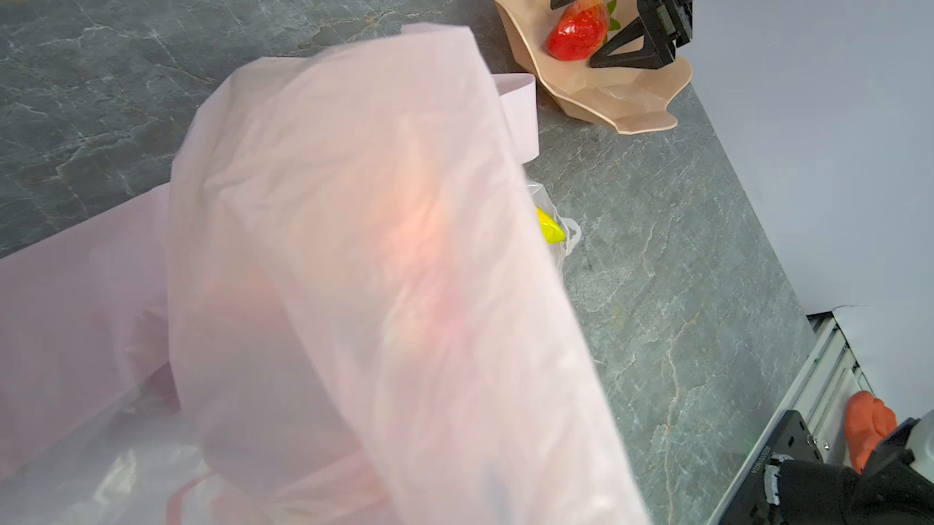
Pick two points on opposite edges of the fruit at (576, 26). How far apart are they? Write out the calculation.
Actual size ≈ 4.9 cm
Edge pixels: (561, 17), (602, 42)
Size in the image = √((602 − 561)² + (42 − 17)²) = 48 px
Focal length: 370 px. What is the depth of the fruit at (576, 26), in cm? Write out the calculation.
Distance = focal length × actual size ÷ size in the image = 370 × 4.9 ÷ 48 = 37.8 cm
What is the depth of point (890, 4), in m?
0.419
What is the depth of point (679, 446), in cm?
34.9
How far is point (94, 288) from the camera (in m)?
0.190
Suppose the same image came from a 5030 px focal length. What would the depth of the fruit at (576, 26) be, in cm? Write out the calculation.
Distance = focal length × actual size ÷ size in the image = 5030 × 4.9 ÷ 48 = 513.5 cm
